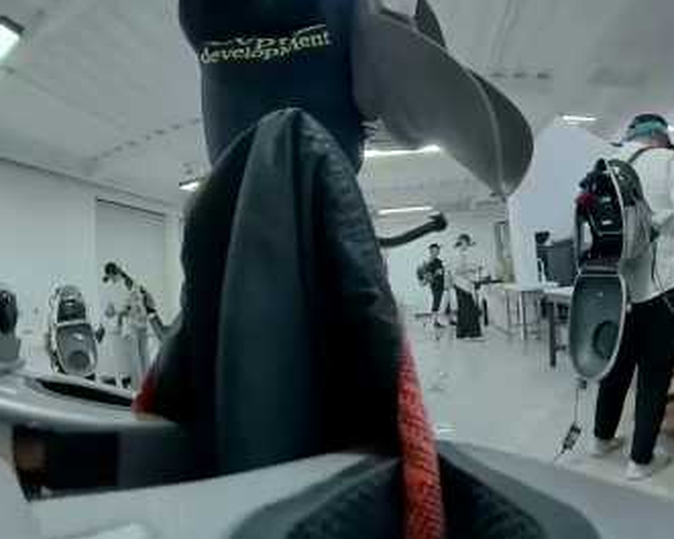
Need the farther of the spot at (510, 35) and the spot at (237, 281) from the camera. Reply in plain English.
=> The spot at (510, 35) is further.
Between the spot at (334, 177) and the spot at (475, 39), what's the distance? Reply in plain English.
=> Around 289.4 centimetres.
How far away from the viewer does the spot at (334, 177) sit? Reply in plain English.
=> About 11.2 centimetres.
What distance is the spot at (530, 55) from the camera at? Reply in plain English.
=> About 206.4 centimetres.
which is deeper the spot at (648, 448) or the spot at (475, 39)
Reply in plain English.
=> The spot at (475, 39) is farther.
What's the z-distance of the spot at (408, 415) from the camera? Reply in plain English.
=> 8.8 centimetres or so.
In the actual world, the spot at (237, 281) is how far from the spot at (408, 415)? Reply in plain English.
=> Somewhere around 7.1 centimetres.
